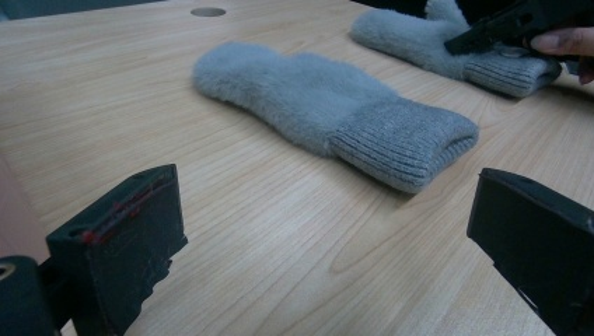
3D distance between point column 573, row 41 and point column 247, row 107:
28.5 cm.
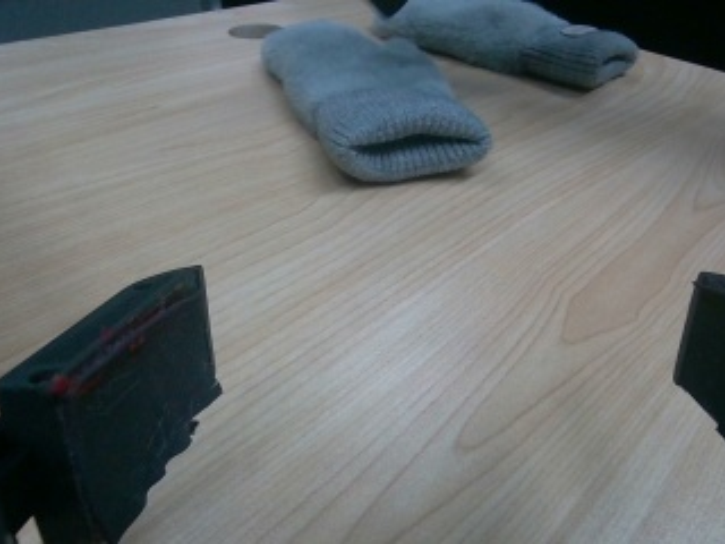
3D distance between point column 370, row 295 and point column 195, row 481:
8.7 cm.
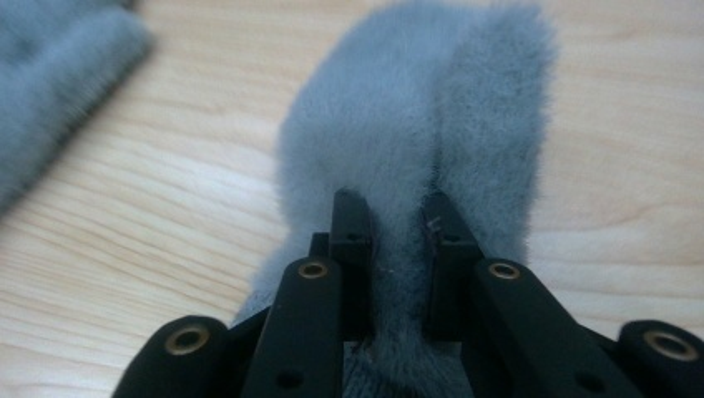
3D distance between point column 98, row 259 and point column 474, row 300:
14.7 cm.
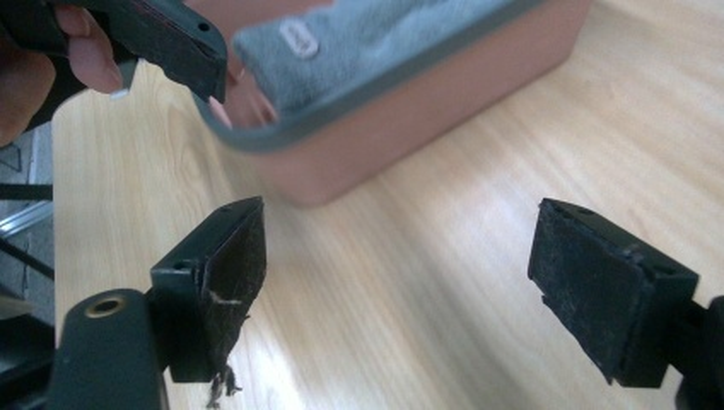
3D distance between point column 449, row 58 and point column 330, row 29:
8.6 cm.
